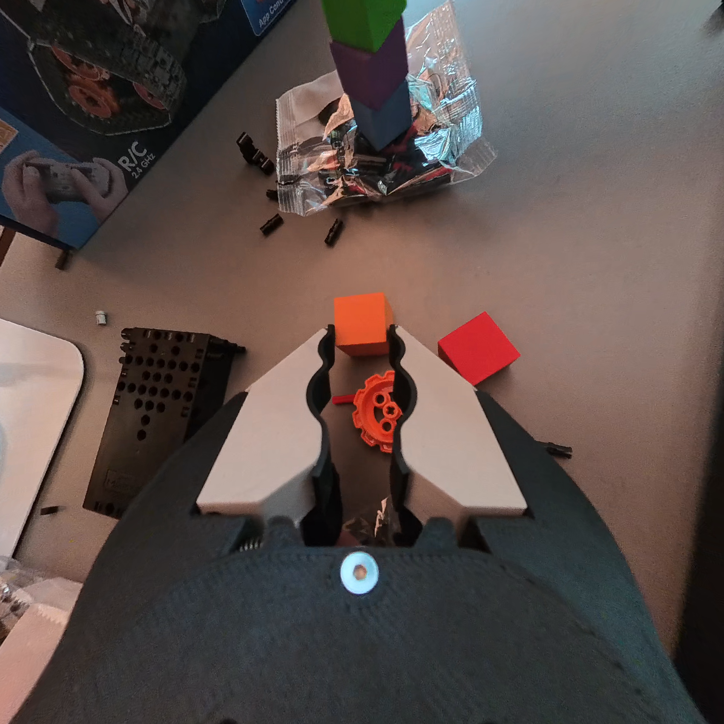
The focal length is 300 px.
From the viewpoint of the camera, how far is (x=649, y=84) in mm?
160

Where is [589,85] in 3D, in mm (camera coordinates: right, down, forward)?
(126, -153, 168)

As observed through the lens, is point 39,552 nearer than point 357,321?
No

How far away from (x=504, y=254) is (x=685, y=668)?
0.593 ft

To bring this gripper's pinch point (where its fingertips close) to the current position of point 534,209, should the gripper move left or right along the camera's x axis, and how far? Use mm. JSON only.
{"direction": "right", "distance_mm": 92}

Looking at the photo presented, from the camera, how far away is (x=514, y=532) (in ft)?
0.192

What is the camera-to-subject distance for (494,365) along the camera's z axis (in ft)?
0.429

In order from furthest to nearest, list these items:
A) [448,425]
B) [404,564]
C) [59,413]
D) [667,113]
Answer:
[59,413] > [667,113] > [448,425] > [404,564]

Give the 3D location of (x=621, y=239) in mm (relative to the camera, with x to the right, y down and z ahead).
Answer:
(128, -60, 149)

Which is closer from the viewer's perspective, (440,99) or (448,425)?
(448,425)

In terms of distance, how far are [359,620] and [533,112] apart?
24.2 centimetres

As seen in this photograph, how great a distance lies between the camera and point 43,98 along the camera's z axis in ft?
0.585

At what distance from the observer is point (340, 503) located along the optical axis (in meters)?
0.158

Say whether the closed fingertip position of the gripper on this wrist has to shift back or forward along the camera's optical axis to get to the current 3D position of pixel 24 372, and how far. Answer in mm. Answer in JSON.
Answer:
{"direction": "forward", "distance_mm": 79}

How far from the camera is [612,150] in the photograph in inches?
6.23

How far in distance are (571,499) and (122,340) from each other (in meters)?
0.268

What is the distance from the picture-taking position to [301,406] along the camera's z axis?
88 millimetres

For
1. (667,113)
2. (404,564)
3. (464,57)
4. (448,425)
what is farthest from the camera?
(464,57)

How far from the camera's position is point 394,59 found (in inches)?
5.59

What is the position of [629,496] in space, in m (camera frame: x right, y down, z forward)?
(0.114, 0.057, 0.129)

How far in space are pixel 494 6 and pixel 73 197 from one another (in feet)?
1.027

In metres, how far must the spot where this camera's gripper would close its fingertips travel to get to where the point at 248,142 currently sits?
0.156

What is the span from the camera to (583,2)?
7.00 inches

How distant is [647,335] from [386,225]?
143 millimetres

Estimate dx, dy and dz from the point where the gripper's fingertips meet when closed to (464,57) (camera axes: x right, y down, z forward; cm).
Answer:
(6.1, -16.5, 2.8)

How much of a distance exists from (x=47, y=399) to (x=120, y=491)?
120mm

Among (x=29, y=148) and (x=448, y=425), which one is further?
(x=29, y=148)
